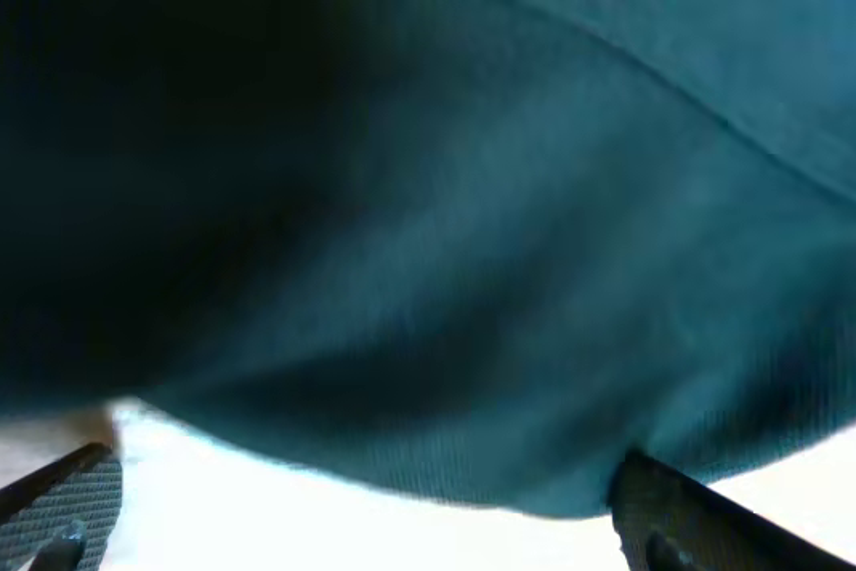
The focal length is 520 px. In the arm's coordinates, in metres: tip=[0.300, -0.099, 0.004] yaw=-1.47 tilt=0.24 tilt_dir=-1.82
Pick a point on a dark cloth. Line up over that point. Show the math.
Dark cloth: pixel (385, 241)
Spot straight below the gripper: (366, 475)
Error right in the image ≈ 0.005 m
Error up in the image ≈ 0.045 m
Image right, in the arm's axes = (cos(yaw), sin(yaw)) = (cos(-1.47), sin(-1.47)) = (0.101, -0.995)
Image up, in the arm's axes = (-sin(yaw), cos(yaw)) = (0.995, 0.101)
Move = error right * image right + error up * image up = 0.005 * (0.101, -0.995) + 0.045 * (0.995, 0.101) = (0.045, 0.000) m
Goal = tip + move = (0.300, -0.099) + (0.045, 0.000) = (0.345, -0.099) m
Length of the move = sqrt(0.045^2 + 0.000^2) = 0.045 m
Already lined up (within 0.02 m)? 0.045 >= 0.02, so no
